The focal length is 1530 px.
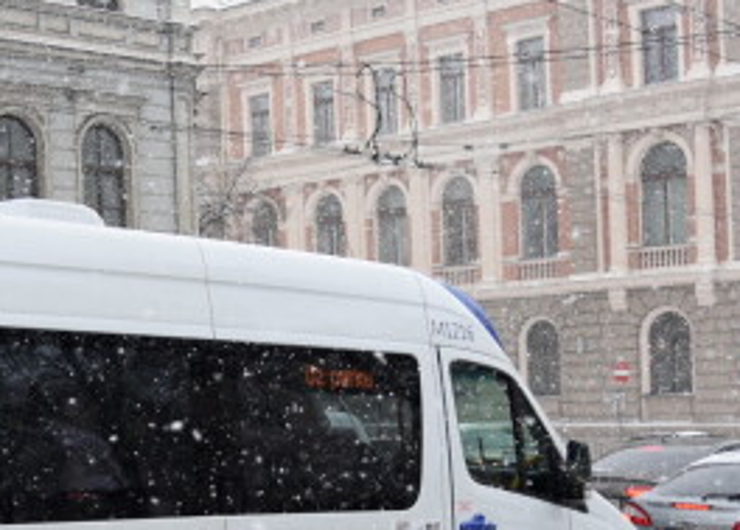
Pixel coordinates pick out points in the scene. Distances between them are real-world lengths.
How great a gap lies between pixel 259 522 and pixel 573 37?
40442mm

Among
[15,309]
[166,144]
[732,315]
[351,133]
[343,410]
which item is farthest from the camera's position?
[351,133]

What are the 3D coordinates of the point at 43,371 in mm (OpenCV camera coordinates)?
(-1367, 443, 6297)

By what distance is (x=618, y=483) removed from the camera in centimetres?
1620

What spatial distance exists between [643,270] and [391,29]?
12.2 metres

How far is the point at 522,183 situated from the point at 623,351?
21.3ft

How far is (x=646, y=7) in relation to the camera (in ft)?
147

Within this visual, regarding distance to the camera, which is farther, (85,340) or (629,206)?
(629,206)

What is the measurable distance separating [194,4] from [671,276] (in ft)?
80.4

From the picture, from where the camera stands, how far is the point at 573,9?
46.1 m

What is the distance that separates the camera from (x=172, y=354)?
22.6ft

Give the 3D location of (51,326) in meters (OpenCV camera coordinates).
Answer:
(-1.34, 0.26, 6.36)

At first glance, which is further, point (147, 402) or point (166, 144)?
point (166, 144)

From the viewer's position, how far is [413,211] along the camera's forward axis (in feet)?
166

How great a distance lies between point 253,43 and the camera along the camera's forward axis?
54.0 metres

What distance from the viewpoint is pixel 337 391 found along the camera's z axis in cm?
768

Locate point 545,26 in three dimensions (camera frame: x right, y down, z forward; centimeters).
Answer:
(516, -708, 4732)

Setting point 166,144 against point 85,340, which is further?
point 166,144

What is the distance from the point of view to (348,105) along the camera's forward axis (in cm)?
5175

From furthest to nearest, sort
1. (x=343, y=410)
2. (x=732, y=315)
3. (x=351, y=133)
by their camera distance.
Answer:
(x=351, y=133)
(x=732, y=315)
(x=343, y=410)

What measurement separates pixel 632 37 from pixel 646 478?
99.0 ft

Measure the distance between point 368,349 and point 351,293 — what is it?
0.99 ft

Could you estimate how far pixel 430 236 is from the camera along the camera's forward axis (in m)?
50.1
